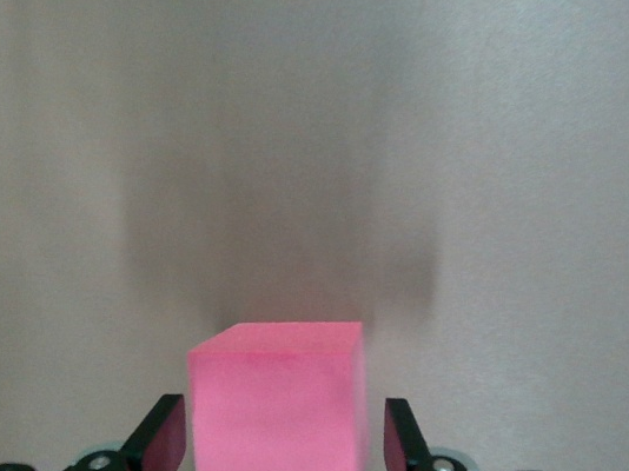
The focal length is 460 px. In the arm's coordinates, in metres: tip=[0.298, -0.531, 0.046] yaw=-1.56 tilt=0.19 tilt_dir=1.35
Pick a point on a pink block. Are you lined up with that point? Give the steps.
Pink block: pixel (277, 397)
Where the gripper would land: (284, 430)
Error right in the image ≈ -0.002 m
Error up in the image ≈ 0.013 m
Image right, in the arm's axes = (cos(yaw), sin(yaw)) = (cos(-1.56), sin(-1.56)) = (0.011, -1.000)
Image up, in the arm's axes = (-sin(yaw), cos(yaw)) = (1.000, 0.011)
Move = error right × image right + error up × image up = -0.002 × (0.011, -1.000) + 0.013 × (1.000, 0.011) = (0.013, 0.002) m
Goal = tip + move = (0.298, -0.531) + (0.013, 0.002) = (0.311, -0.529) m
Length of the move = √(0.013² + 0.002²) = 0.013 m
Lined up (within 0.02 m)? 0.013 < 0.02, so yes
